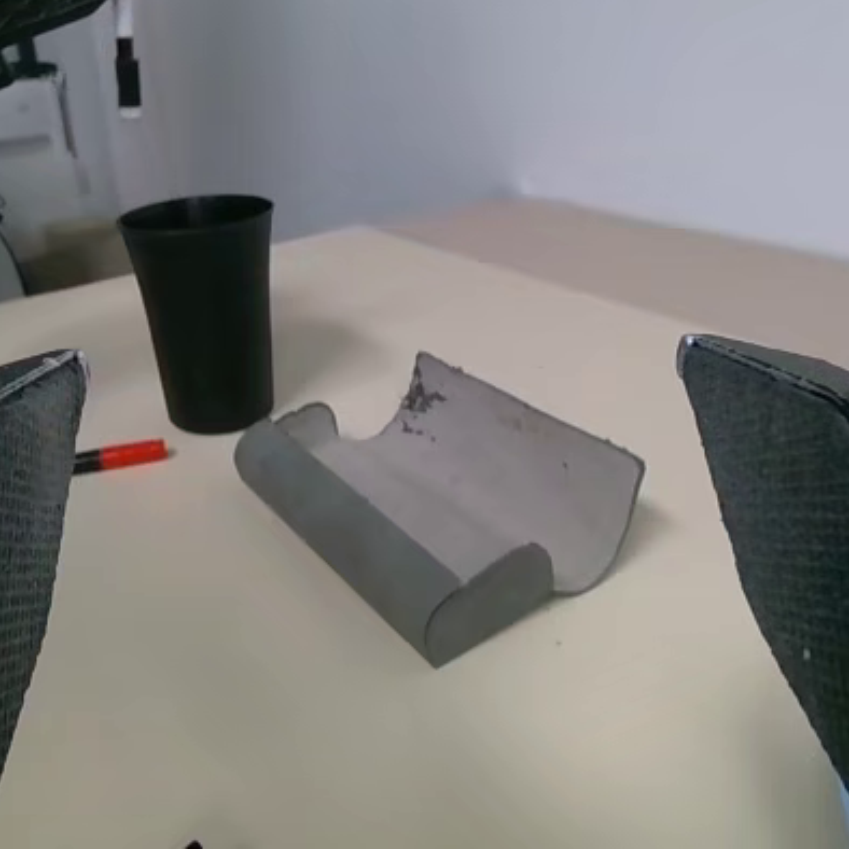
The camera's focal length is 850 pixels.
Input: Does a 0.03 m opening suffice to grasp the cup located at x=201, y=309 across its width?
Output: no
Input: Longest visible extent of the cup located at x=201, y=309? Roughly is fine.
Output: Around 0.13 m, longest side.
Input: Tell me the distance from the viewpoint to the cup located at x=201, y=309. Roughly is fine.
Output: That's 0.42 m.
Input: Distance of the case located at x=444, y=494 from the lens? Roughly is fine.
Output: Roughly 0.38 m.
